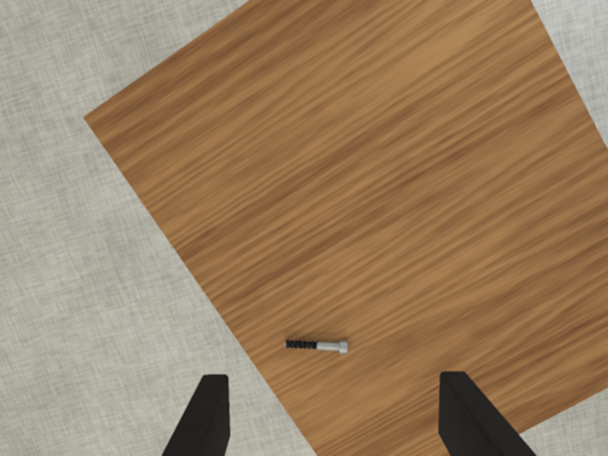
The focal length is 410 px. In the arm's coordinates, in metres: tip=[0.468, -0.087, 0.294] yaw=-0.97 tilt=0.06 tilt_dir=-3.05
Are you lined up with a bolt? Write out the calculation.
Bolt: at (321, 345)
Going straight down, the gripper lands at: (322, 264)
Gap right in the picture: about -0.001 m
Gap up in the picture: about -0.065 m
Picture right, in the arm's axes = (cos(yaw), sin(yaw)) = (cos(-0.97), sin(-0.97)) = (0.565, -0.825)
Picture up, in the arm's axes = (-sin(yaw), cos(yaw)) = (0.825, 0.565)
Move = gap right * picture right + gap up * picture up = -0.001 * (0.565, -0.825) + (-0.065) * (0.825, 0.565) = (-0.054, -0.036) m
Goal = tip + move = (0.468, -0.087) + (-0.054, -0.036) = (0.414, -0.123) m
Distance to move = sqrt((-0.054)^2 + (-0.036)^2) = 0.065 m
Lined up (within 0.02 m)? 0.065 >= 0.02, so no
